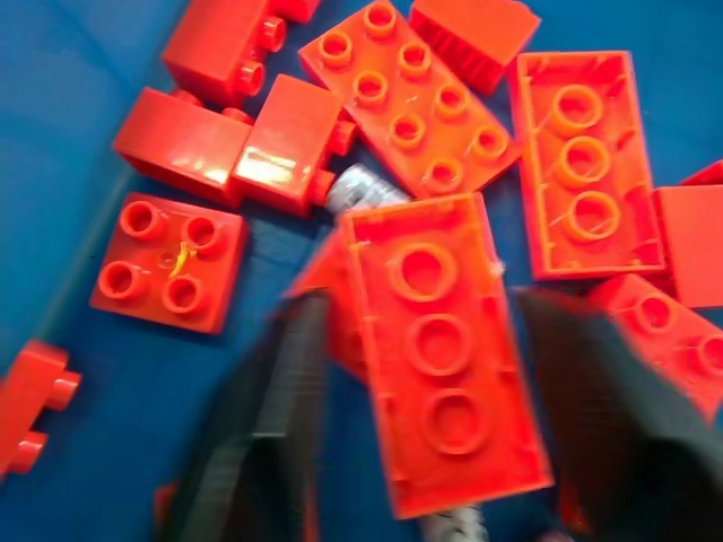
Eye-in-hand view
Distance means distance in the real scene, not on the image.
[INFO] straight-line distance the spot at pixel <136, 296> to the spot at pixel <315, 123>: 0.06m.
[INFO] the spot at pixel <563, 158> depth estimate: 0.11m.
[INFO] the spot at pixel <197, 97> camera depth: 0.12m.
[INFO] viewer distance to the spot at pixel <215, 154>: 0.10m.
